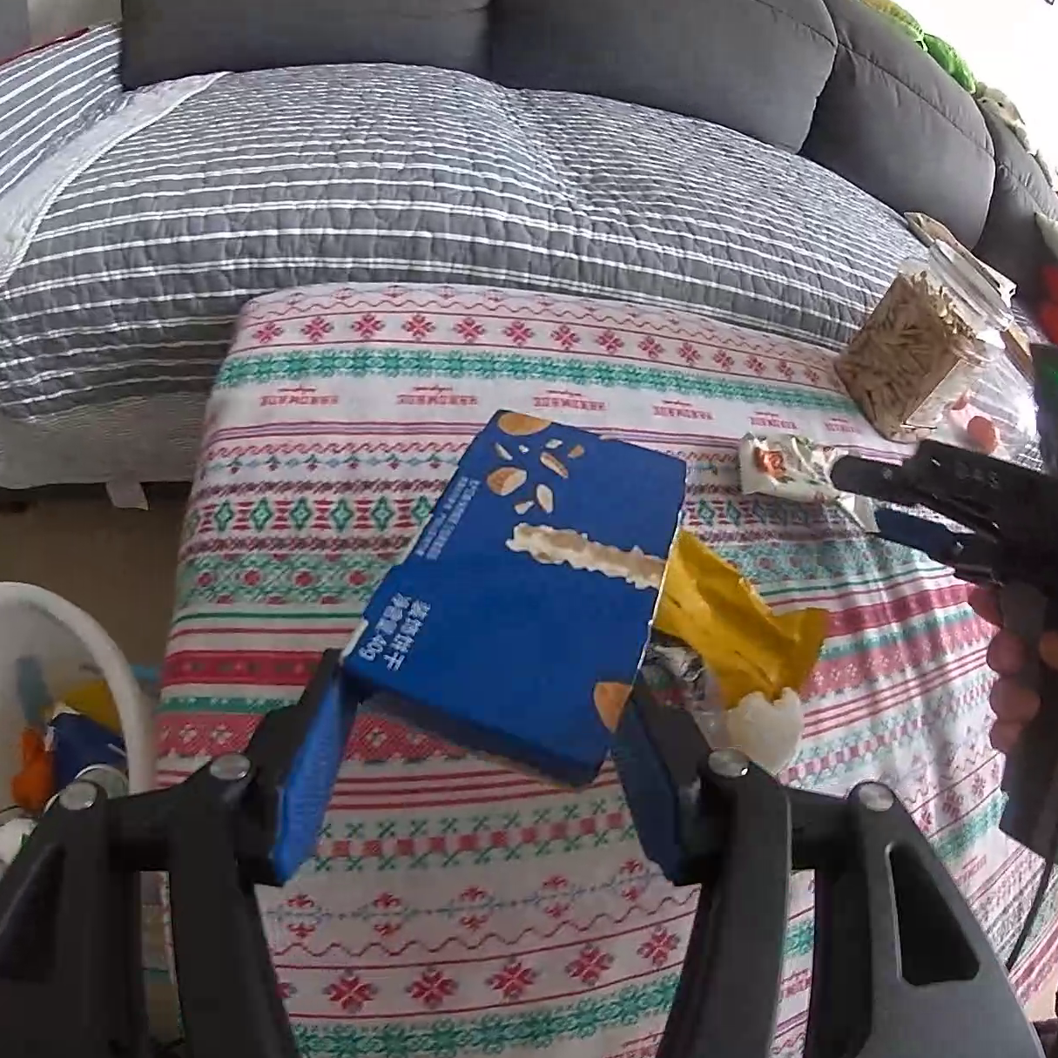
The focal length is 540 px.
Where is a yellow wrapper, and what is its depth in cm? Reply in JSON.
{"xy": [751, 647], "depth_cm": 20.5}
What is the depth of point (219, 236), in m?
0.282
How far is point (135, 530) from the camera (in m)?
0.548
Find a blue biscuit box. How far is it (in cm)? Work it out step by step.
Location: (505, 635)
Opposite edges: (413, 544), (648, 632)
Apparent span = sqrt((648 - 413)**2 + (632 - 544)**2) = 251 px
Actual span ~ 5.5 cm
Distance from the camera = focal length * actual span / apparent span = 540 * 5.5 / 251 = 11.8 cm
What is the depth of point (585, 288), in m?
0.331
